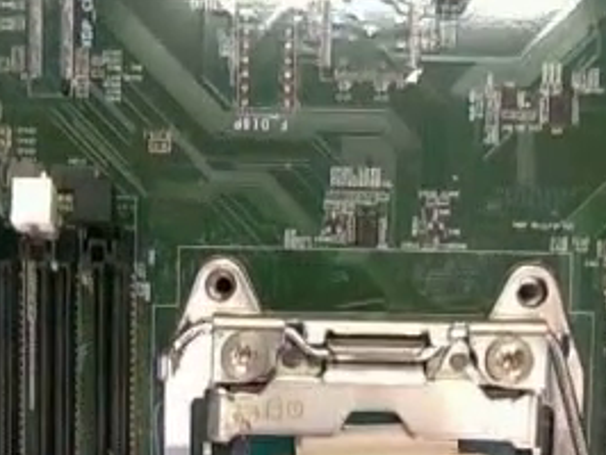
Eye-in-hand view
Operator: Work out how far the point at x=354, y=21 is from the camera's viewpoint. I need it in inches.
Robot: 6.7 inches
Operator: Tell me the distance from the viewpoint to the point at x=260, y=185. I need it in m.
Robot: 0.168 meters
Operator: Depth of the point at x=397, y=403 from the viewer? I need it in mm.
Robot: 158 millimeters
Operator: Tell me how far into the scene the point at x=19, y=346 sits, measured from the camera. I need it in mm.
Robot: 164 millimeters
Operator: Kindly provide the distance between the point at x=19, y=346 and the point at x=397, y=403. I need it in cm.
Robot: 7.0 centimeters
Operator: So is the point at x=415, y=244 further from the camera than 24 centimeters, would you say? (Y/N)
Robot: N
